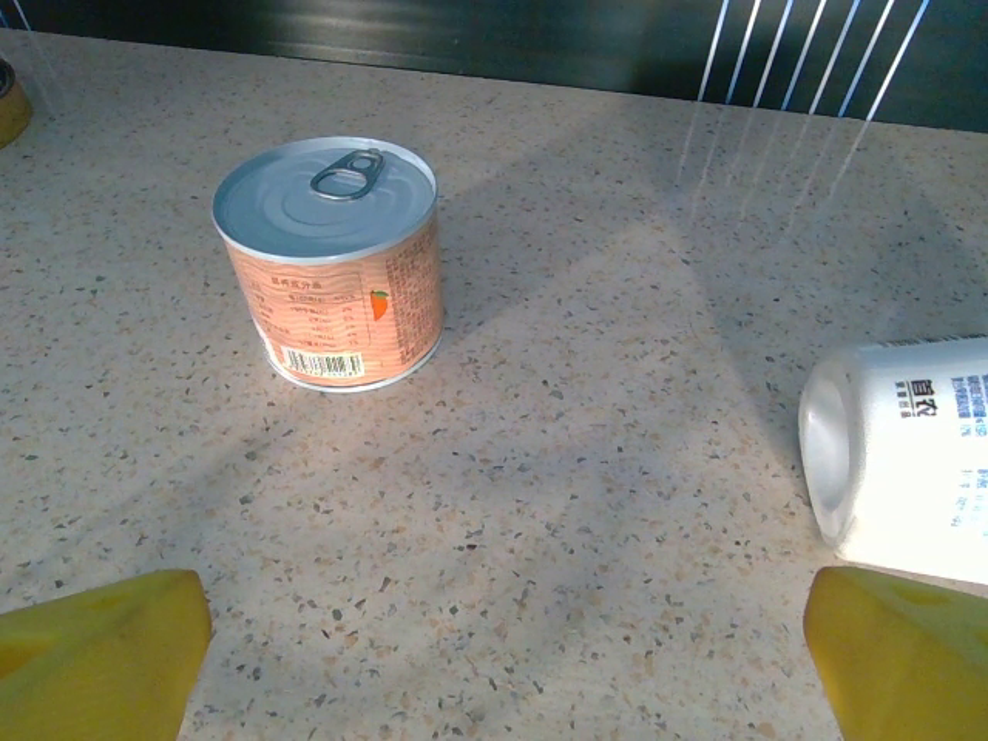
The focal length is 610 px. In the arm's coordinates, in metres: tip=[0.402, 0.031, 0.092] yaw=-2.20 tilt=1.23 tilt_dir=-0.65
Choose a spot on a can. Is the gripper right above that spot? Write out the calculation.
Can: pixel (324, 219)
Spot straight below the gripper: (489, 738)
Gap right in the picture ≈ -0.057 m
Gap up in the picture ≈ 0.132 m
Picture right, in the arm's axes = (cos(yaw), sin(yaw)) = (cos(-2.20), sin(-2.20)) = (-0.589, -0.808)
Picture up, in the arm's axes = (-sin(yaw), cos(yaw)) = (0.808, -0.589)
Move = gap right × picture right + gap up × picture up = -0.057 × (-0.589, -0.808) + 0.132 × (0.808, -0.589) = (0.140, -0.032) m
New position = tip + move = (0.402, 0.031) + (0.140, -0.032) = (0.542, -0.001) m
Length of the move = √(0.140² + (-0.032)²) = 0.144 m
Lined up (within 0.02 m)? 0.144 ≥ 0.02, so no
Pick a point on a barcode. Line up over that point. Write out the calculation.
Barcode: pixel (345, 363)
Spot straight below the gripper: (489, 738)
Gap right in the picture ≈ -0.053 m
Gap up in the picture ≈ 0.112 m
Picture right, in the arm's axes = (cos(yaw), sin(yaw)) = (cos(-2.20), sin(-2.20)) = (-0.589, -0.808)
Picture up, in the arm's axes = (-sin(yaw), cos(yaw)) = (0.808, -0.589)
Move = gap right × picture right + gap up × picture up = -0.053 × (-0.589, -0.808) + 0.112 × (0.808, -0.589) = (0.122, -0.023) m
New position = tip + move = (0.402, 0.031) + (0.122, -0.023) = (0.524, 0.008) m
Length of the move = √(0.122² + (-0.023)²) = 0.124 m
Lined up before the move (within 0.02 m)? 0.124 ≥ 0.02, so no
